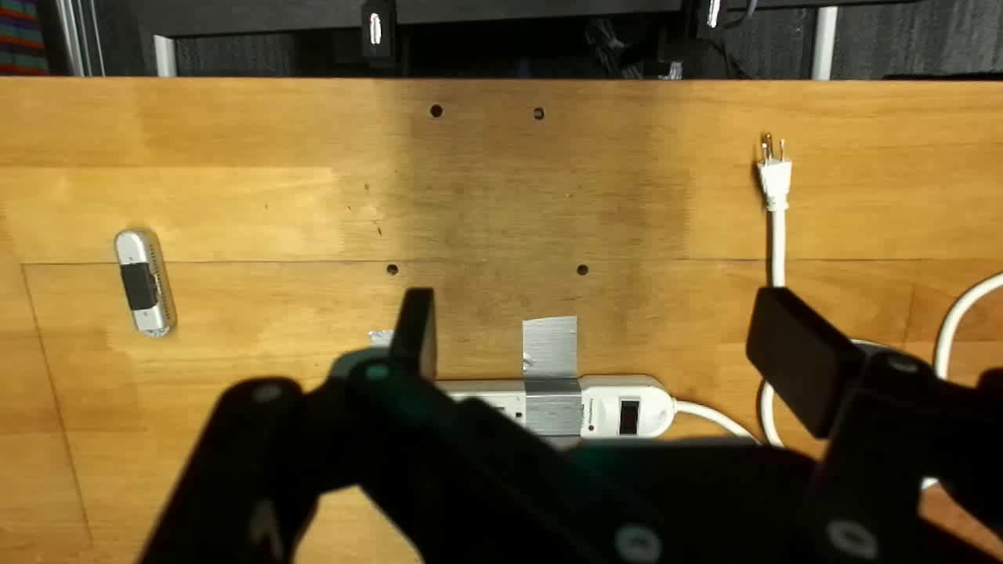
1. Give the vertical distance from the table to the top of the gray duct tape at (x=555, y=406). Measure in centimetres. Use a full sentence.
The top of the gray duct tape at (x=555, y=406) is 2.7 cm above the table.
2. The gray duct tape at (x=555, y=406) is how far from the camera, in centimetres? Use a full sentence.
Along the camera's viewing axis, the gray duct tape at (x=555, y=406) is 48.7 cm out.
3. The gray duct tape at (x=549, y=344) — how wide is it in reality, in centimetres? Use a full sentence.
Side to side, the width of the gray duct tape at (x=549, y=344) is about 4.6 cm.
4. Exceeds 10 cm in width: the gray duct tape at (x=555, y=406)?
nope
